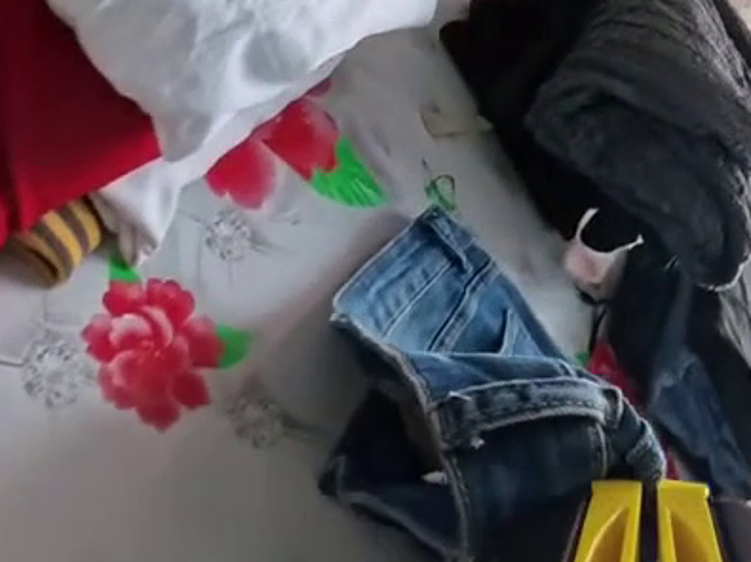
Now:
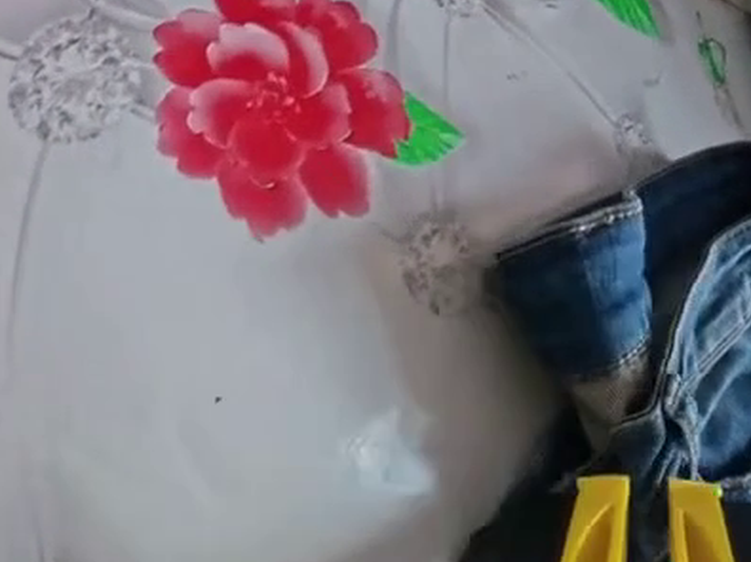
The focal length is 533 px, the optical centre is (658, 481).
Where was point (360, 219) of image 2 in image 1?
[208, 407]
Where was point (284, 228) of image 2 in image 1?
[172, 424]
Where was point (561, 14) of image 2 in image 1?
[304, 224]
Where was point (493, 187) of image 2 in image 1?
[278, 364]
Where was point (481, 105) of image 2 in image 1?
[262, 315]
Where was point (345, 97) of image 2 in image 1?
[184, 341]
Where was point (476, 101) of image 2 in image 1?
[258, 314]
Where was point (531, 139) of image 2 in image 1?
[297, 324]
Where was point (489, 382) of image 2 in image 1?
[296, 478]
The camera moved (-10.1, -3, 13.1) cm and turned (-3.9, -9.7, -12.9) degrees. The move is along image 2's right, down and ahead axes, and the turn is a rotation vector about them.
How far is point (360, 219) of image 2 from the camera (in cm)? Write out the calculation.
Match in image 1: (208, 407)
Lens distortion: too large to triangulate
Estimated depth ≈ 12.8 cm
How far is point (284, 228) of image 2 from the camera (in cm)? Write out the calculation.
Match in image 1: (172, 424)
Lens distortion: too large to triangulate
Estimated depth ≈ 10.9 cm
